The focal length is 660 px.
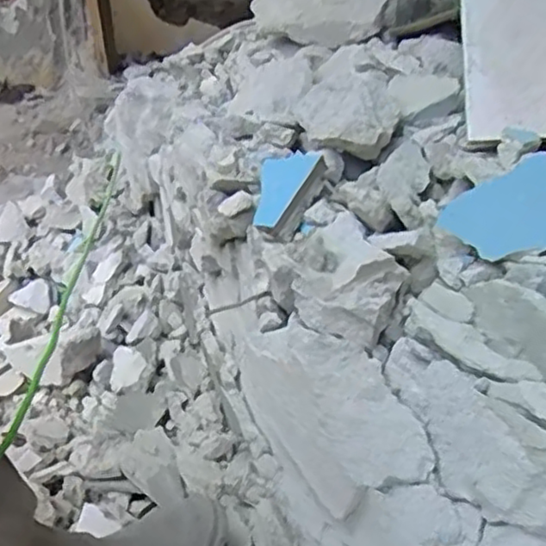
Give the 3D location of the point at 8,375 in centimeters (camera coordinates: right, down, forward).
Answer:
(-46.4, 17.8, 114.2)

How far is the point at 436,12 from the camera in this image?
86.1cm

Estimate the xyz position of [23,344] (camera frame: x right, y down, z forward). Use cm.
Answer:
(-41.5, 12.0, 109.0)

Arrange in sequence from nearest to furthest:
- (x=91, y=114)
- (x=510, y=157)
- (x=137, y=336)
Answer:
(x=510, y=157) → (x=137, y=336) → (x=91, y=114)

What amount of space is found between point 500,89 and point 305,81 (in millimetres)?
372

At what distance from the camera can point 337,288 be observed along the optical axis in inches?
21.71

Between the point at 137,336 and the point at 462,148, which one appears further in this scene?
the point at 137,336

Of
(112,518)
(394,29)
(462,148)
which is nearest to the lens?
(462,148)

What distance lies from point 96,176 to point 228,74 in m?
0.432

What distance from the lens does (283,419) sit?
2.117 ft

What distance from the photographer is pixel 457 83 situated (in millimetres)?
754

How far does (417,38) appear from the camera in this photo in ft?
2.949

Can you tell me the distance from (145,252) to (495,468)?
0.918 meters

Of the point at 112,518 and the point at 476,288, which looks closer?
the point at 476,288

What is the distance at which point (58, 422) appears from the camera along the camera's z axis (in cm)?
103.6

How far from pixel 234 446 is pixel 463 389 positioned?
45.5 cm

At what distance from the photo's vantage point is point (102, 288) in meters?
1.224

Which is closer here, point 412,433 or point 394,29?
point 412,433

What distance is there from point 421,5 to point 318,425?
0.604 metres

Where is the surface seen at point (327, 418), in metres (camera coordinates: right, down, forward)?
(0.045, 0.120, 0.544)

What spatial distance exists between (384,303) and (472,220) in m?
0.105

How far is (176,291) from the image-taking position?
3.710ft

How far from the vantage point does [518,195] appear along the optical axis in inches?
21.43
